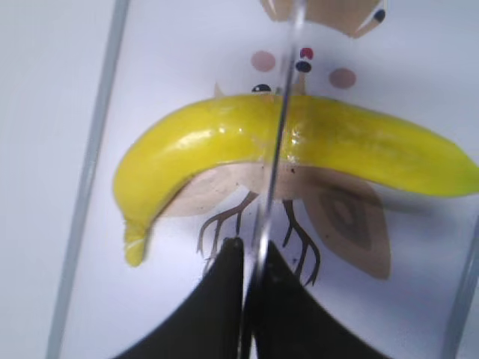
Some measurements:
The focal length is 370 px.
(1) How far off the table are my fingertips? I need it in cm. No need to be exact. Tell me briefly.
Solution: The tips are 8 centimetres up.
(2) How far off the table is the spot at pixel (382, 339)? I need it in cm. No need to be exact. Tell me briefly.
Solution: It's 0 centimetres up.
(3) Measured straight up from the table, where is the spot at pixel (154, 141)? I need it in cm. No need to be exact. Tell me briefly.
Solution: It's 4 centimetres up.
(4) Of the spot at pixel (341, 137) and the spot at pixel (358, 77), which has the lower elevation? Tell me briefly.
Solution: It's the spot at pixel (358, 77).
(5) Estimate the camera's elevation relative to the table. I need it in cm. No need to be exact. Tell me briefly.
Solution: The camera is at 19 centimetres.
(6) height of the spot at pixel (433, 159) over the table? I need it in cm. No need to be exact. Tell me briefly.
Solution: Its height is 3 centimetres.
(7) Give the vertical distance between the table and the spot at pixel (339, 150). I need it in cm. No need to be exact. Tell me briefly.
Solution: Its height is 3 centimetres.
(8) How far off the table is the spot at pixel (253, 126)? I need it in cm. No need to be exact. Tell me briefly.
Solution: It's 3 centimetres up.
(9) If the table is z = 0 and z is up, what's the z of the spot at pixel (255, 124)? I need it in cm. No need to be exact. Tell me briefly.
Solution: Its height is 3 centimetres.
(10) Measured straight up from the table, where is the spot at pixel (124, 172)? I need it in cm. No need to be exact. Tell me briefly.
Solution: It's 4 centimetres up.
